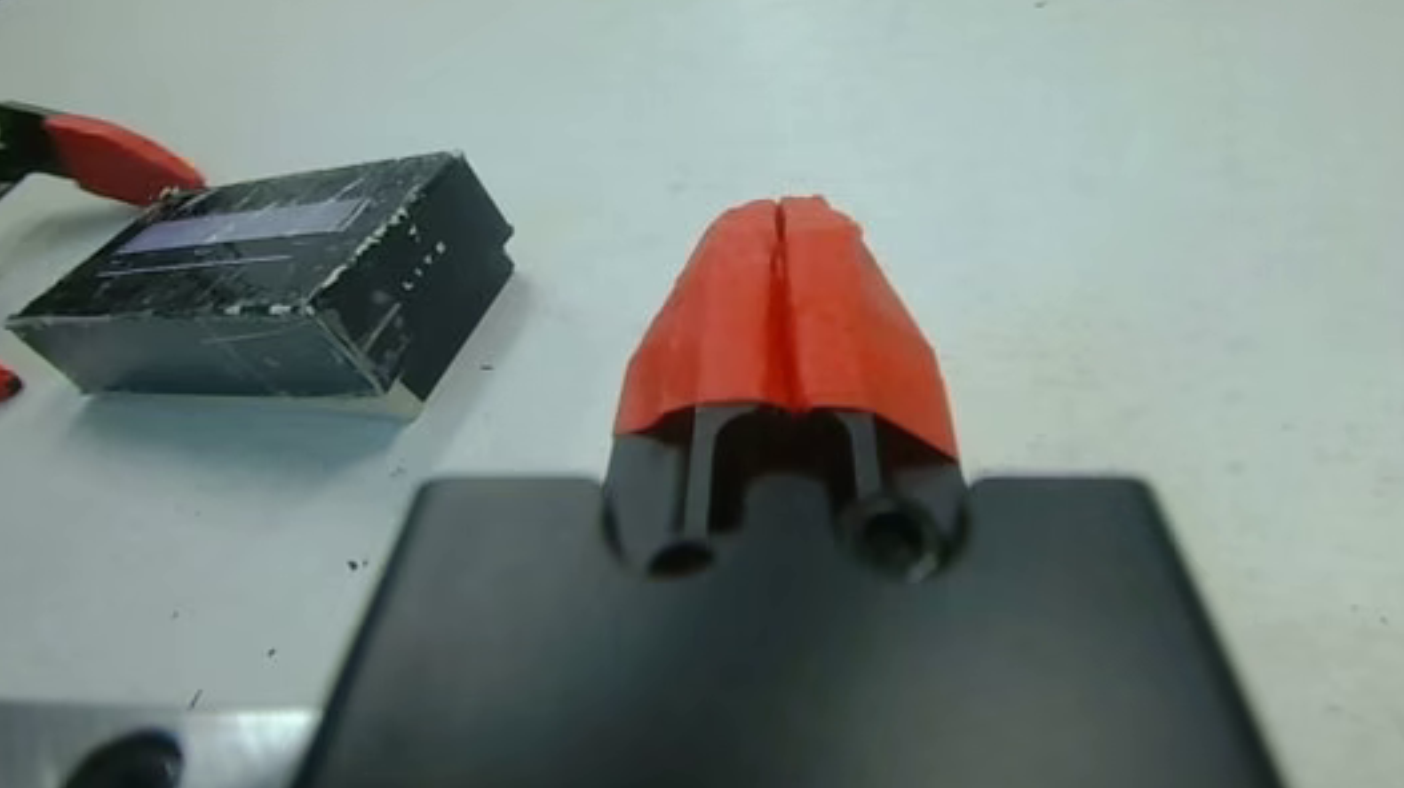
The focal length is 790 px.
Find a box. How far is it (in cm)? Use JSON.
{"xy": [270, 312], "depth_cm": 15.3}
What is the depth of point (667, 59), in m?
0.26
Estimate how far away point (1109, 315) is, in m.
0.14
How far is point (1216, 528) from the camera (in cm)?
11.2
